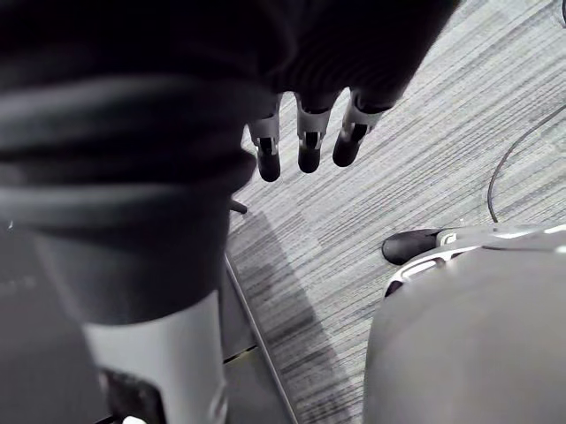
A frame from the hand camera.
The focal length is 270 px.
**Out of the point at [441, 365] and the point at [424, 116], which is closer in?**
The point at [441, 365] is closer to the camera.

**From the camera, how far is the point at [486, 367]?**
I'd estimate 97 mm.

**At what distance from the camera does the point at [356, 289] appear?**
That's 630 mm.

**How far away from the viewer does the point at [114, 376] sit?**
Roughly 66 mm.

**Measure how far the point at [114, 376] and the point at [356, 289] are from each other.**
The distance is about 621 mm.

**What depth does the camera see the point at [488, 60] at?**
Looks like 565 mm.

